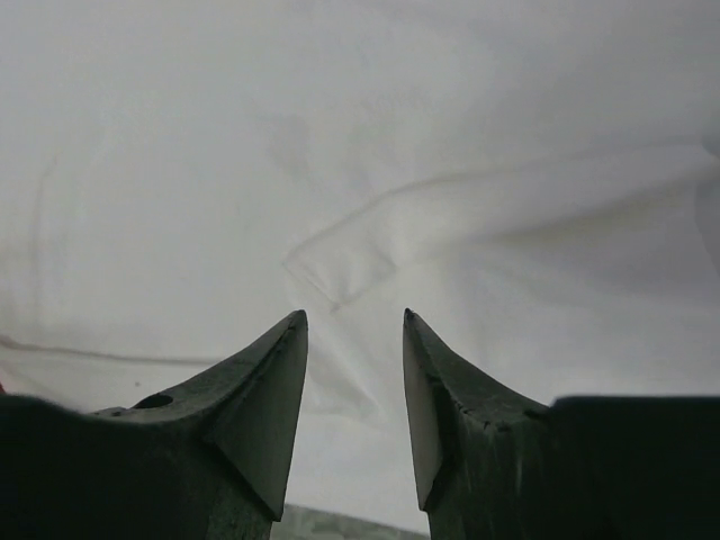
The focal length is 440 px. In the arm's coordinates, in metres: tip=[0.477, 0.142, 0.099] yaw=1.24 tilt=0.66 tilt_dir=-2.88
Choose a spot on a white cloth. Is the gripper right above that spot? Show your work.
White cloth: pixel (491, 165)
Where the gripper would land: (423, 256)
Error right in the picture ~ 0.029 m
Error up in the picture ~ 0.045 m
Picture right, in the arm's axes = (cos(yaw), sin(yaw)) = (cos(1.24), sin(1.24)) = (0.325, 0.946)
Picture up, in the arm's axes = (-sin(yaw), cos(yaw)) = (-0.946, 0.325)
Move = error right * picture right + error up * picture up = 0.029 * (0.325, 0.946) + 0.045 * (-0.946, 0.325) = (-0.033, 0.042) m
Target = tip + move = (0.477, 0.142) + (-0.033, 0.042) = (0.444, 0.184) m
Distance to move = sqrt((-0.033)**2 + 0.042**2) = 0.053 m
Lined up (within 0.02 m)? 0.053 >= 0.02, so no
